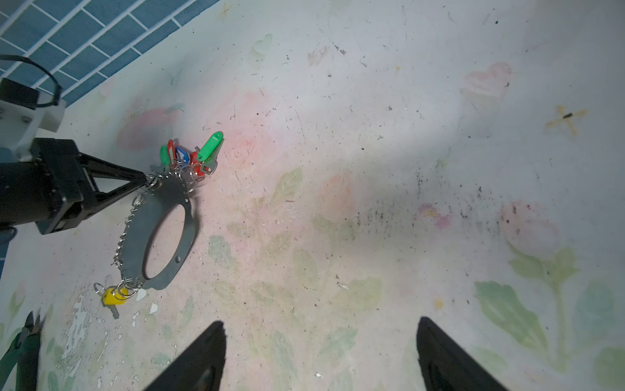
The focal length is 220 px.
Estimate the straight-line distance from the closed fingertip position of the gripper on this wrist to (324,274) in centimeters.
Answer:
13.1

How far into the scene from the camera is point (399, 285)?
197 millimetres

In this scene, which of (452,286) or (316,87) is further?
(316,87)

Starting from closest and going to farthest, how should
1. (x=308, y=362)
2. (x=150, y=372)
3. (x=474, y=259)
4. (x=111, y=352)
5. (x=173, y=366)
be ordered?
(x=173, y=366)
(x=474, y=259)
(x=308, y=362)
(x=150, y=372)
(x=111, y=352)

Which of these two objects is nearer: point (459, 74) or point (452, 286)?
point (452, 286)

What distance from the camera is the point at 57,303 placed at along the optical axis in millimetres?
382

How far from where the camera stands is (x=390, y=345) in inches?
7.47

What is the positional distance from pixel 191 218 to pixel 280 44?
0.869 feet

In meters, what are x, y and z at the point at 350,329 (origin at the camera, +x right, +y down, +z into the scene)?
(0.030, 0.108, 0.204)

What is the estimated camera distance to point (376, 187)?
0.22 m

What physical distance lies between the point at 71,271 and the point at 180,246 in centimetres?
26.7

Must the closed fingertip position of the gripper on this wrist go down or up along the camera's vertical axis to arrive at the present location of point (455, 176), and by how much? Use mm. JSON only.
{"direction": "up", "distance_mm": 75}

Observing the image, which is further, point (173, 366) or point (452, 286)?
point (452, 286)

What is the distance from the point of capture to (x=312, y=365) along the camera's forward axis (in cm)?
20.9

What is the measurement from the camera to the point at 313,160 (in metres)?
0.26

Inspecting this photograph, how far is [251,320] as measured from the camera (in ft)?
0.80

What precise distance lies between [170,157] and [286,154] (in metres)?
0.20

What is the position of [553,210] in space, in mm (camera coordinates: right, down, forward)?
(182, 4, 170)

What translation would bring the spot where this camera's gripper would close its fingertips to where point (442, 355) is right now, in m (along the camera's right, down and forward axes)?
(0.042, -0.004, -0.021)

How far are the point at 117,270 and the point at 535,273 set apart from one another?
0.51 meters

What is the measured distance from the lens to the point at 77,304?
362 millimetres

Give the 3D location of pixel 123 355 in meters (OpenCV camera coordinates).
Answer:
(-0.267, 0.192, 0.300)

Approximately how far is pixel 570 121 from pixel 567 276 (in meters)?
0.12

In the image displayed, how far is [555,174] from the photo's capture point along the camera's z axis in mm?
174

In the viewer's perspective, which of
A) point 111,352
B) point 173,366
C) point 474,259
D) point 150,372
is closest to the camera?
point 173,366

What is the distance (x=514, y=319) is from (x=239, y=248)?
266 mm

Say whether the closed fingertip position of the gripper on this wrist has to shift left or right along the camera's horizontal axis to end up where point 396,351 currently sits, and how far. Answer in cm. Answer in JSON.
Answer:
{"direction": "right", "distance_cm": 6.8}
